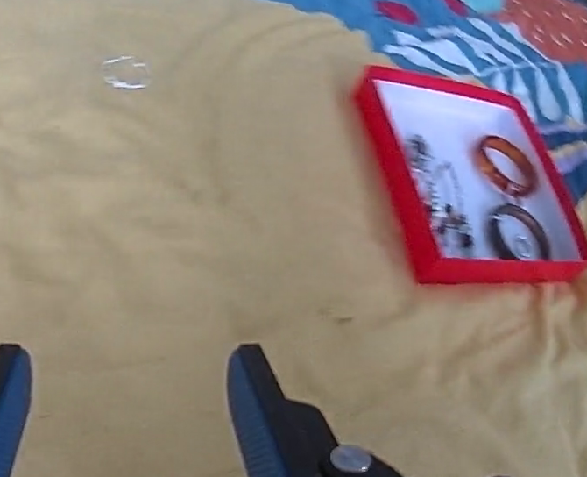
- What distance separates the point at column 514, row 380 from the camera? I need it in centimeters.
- 38.6 centimeters or so.
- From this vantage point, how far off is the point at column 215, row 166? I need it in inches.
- The point at column 215, row 166 sits about 15.5 inches away.
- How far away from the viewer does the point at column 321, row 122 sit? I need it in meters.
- The depth is 0.463 meters.
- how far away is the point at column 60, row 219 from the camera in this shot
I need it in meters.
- Around 0.320 meters.
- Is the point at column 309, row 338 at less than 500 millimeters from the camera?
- Yes
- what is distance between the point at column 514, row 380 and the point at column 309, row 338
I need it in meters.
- Roughly 0.178 meters in a straight line.
